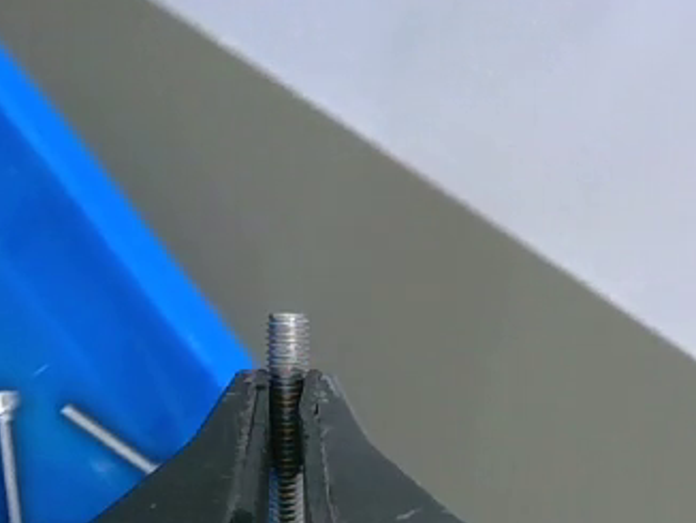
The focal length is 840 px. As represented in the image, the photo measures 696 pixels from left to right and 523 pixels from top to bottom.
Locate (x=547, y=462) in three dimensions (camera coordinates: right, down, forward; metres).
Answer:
(0.093, 0.095, 0.398)

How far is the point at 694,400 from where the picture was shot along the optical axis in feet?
1.53

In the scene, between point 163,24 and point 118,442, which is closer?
point 118,442

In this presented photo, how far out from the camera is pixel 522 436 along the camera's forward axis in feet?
1.29

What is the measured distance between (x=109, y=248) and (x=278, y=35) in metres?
0.17

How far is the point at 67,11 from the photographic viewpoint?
336mm

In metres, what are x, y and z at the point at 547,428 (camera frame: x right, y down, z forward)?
(0.094, 0.080, 0.404)

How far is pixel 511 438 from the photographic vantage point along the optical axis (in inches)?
15.36

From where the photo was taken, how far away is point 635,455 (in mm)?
429

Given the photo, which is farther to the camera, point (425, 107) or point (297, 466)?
point (425, 107)

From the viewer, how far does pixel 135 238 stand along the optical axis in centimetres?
23.2

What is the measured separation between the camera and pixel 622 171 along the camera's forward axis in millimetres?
371

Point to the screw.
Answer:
(287, 395)

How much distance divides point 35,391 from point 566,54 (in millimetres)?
232

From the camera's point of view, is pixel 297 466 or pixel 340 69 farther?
pixel 340 69

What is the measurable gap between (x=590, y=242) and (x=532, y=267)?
0.100ft

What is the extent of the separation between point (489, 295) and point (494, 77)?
111 millimetres

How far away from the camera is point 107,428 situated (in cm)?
28.8
